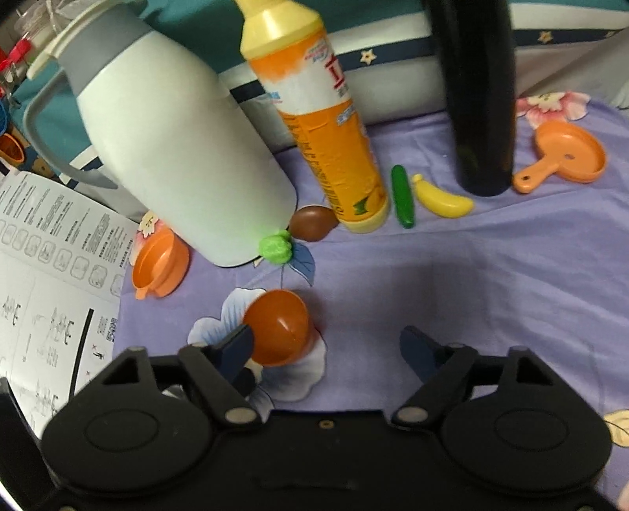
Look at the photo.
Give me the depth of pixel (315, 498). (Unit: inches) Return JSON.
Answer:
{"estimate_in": 1.4}
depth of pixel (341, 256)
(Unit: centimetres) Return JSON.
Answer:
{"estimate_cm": 27.9}
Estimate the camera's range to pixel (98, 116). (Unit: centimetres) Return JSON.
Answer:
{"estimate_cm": 16.1}
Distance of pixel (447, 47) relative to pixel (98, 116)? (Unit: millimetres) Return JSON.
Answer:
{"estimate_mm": 272}
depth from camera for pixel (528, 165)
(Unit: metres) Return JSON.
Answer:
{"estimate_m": 0.242}
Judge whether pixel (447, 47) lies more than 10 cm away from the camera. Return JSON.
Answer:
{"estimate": true}
